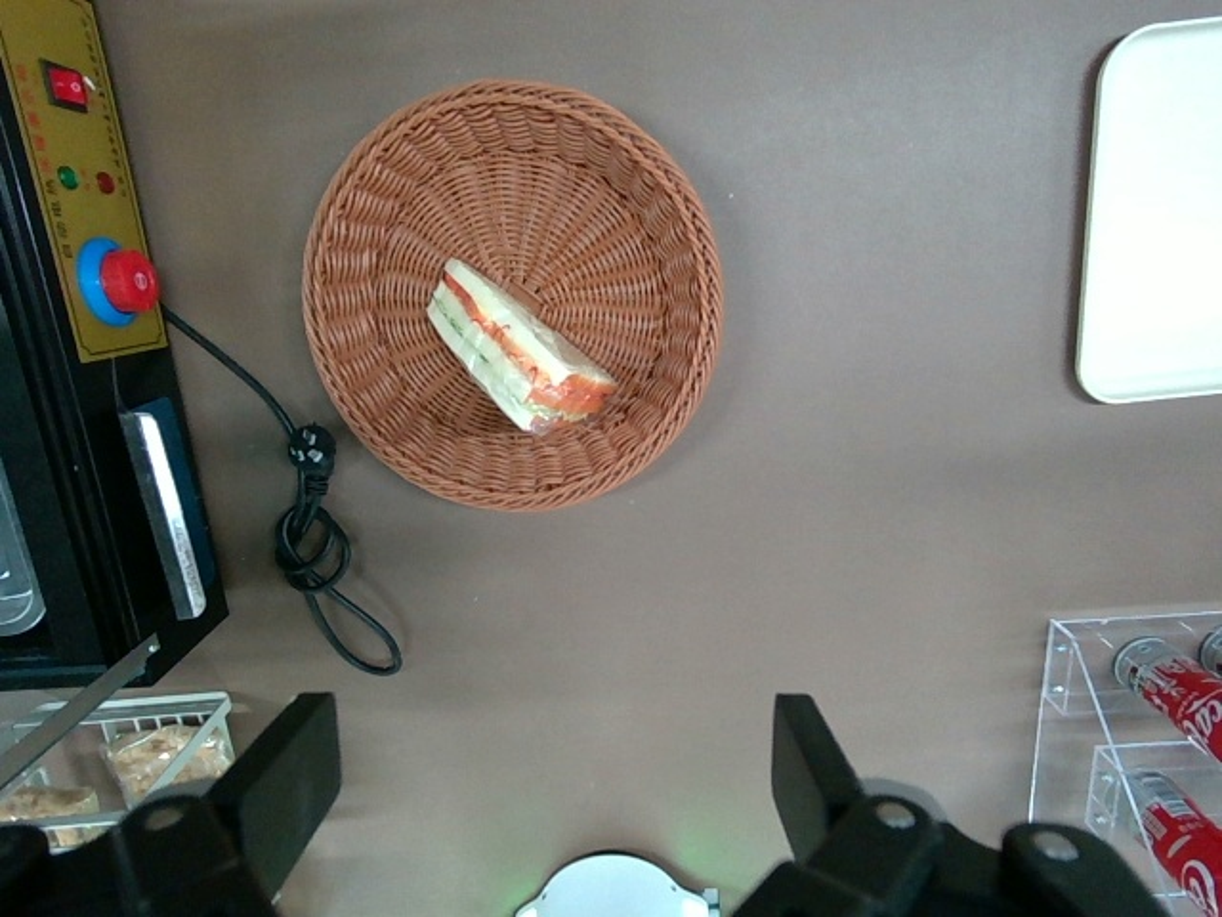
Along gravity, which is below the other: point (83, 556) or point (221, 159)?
point (221, 159)
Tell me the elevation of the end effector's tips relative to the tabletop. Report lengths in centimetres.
43.8
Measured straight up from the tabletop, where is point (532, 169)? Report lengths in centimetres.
1.6
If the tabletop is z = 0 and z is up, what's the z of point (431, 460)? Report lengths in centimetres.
4.7
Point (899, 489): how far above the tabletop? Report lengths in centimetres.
0.0
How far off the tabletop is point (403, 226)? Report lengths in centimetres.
1.5
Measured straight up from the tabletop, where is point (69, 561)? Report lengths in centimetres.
14.2
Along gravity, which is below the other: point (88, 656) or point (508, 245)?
point (508, 245)
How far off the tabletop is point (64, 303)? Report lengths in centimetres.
11.6
